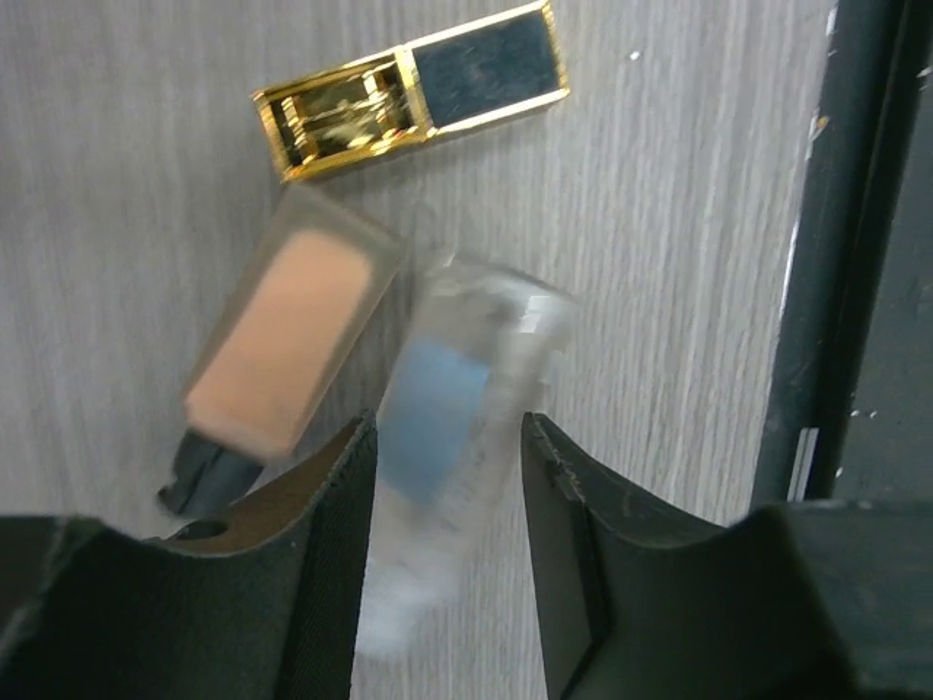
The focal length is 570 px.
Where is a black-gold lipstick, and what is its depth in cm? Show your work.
Location: (411, 91)
Edges: (269, 141), (558, 49)
Size in the image = sqrt((558 - 269)**2 + (141 - 49)**2) = 303 px
Actual size ~ 7.3 cm
Depth = focal length * actual size / size in the image = 570 * 7.3 / 303 = 13.7 cm
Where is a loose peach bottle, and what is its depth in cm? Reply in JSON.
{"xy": [293, 333], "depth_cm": 14.3}
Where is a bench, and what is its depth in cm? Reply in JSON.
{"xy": [671, 292], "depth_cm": 17.8}
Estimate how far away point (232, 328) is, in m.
0.142
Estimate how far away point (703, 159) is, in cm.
16.9
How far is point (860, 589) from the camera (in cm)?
3.3
